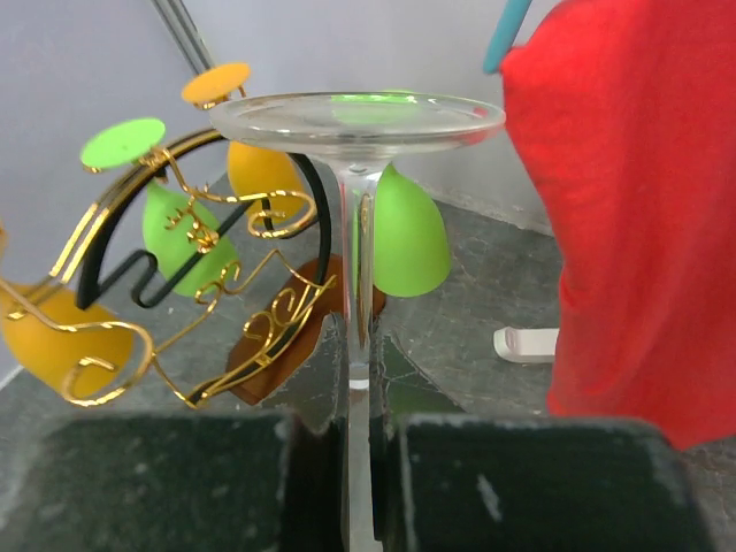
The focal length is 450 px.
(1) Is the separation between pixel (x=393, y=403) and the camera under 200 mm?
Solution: Yes
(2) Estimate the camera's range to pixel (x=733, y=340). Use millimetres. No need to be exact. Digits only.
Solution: 265
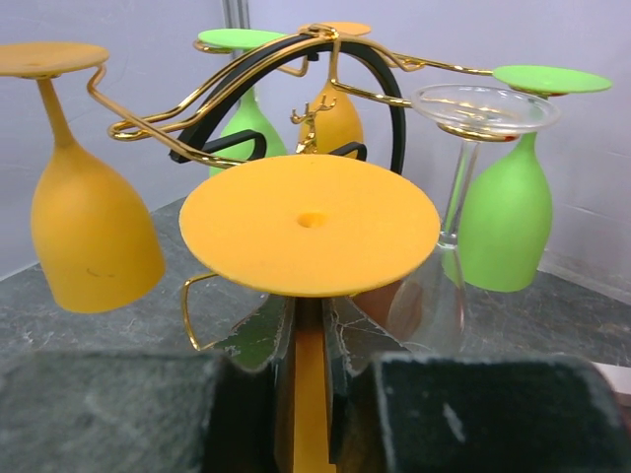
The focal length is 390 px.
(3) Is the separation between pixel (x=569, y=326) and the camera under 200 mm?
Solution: No
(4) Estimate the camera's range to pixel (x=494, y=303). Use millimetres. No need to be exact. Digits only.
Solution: 446
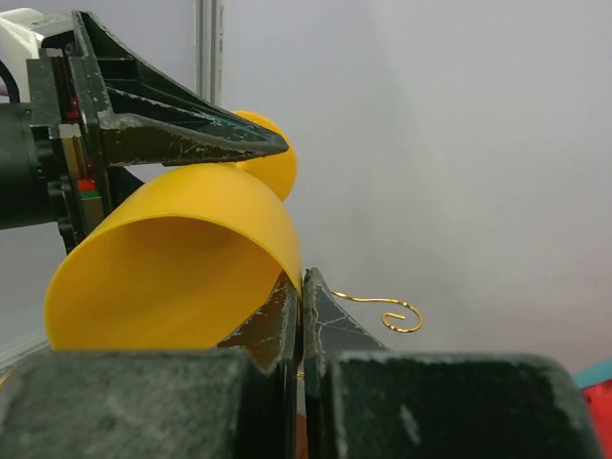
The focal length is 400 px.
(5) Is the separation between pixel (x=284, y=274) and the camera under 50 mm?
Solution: No
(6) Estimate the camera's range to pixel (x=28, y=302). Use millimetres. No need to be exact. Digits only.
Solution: 650
